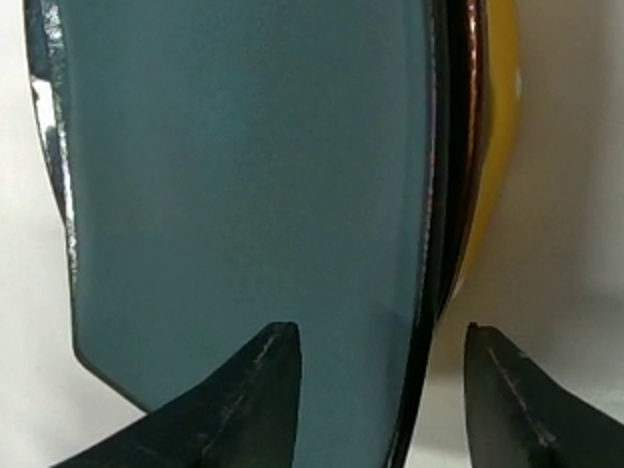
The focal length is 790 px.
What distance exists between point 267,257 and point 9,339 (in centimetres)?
35.5

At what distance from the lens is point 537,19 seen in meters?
0.164

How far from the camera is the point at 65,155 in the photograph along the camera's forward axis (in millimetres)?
277

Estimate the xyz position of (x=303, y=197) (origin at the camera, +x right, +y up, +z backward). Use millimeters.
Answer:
(-2, 8, -179)

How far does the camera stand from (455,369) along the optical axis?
200 mm

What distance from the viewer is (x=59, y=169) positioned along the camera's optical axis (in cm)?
28.5

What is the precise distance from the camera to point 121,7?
23.1 centimetres

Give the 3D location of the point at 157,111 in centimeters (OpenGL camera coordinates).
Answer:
(-4.3, 3.5, -22.6)

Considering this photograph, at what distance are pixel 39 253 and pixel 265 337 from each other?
1.061 feet

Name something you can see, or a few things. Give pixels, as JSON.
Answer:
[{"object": "orange-yellow plate", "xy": [491, 17]}]

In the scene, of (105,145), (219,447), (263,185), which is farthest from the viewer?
(105,145)

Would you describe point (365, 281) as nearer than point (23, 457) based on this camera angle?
Yes

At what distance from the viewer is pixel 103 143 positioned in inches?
9.99

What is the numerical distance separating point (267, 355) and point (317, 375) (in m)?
0.055

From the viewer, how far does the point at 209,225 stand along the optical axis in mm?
213

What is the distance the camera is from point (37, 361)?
462 millimetres

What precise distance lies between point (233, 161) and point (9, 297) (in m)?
0.330

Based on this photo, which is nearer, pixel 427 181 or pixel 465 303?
pixel 427 181
